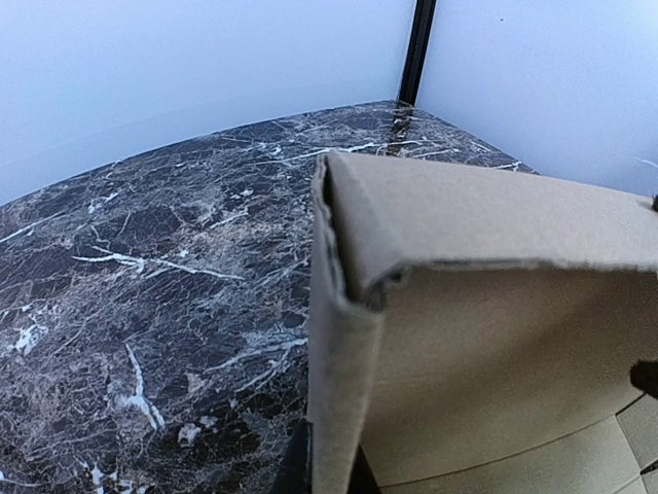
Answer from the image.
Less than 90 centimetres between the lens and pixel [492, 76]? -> yes
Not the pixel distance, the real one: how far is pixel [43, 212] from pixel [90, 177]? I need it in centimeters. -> 8.1 centimetres
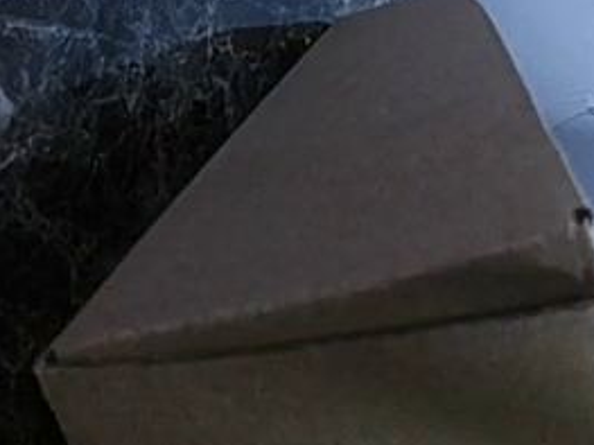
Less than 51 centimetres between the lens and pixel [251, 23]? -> yes
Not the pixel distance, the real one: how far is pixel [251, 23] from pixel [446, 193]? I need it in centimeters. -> 17.7 centimetres
